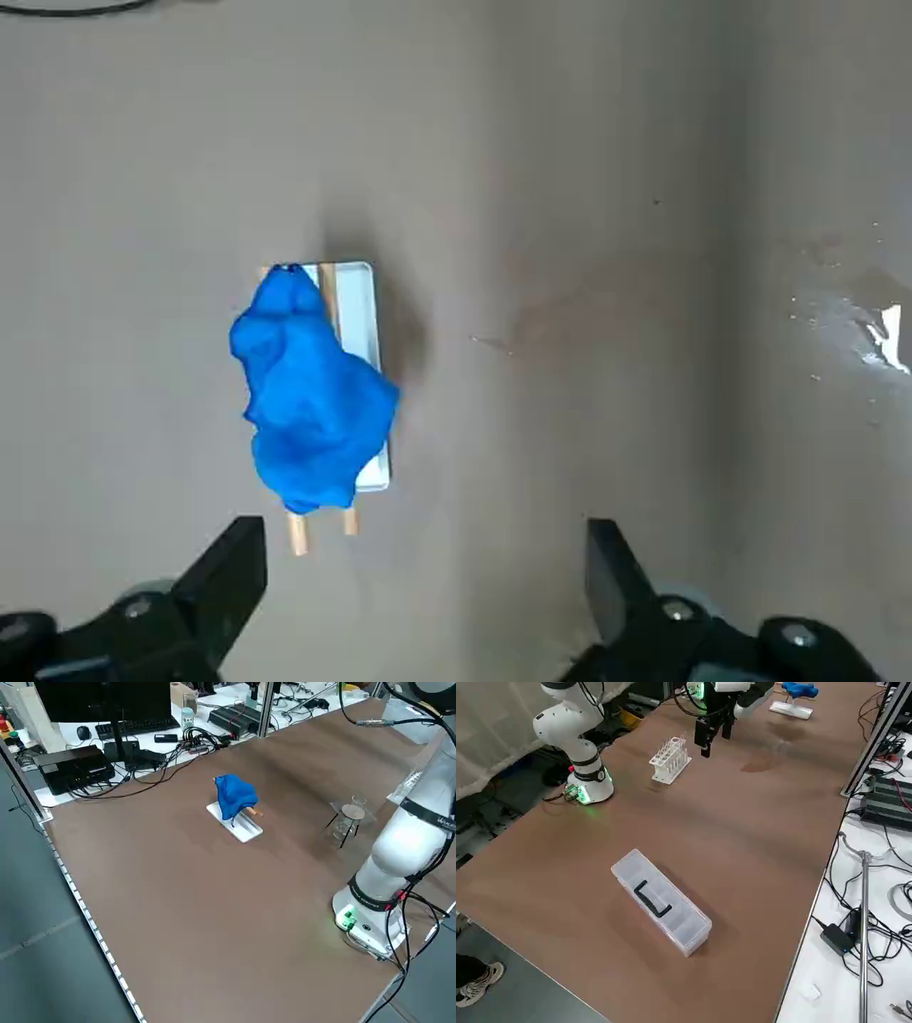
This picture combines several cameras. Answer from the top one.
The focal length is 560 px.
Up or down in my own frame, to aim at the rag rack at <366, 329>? Move up in the image.
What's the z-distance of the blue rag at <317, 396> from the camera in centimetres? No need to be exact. Roughly 41 centimeters from the viewpoint.
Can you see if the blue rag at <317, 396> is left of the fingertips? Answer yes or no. yes
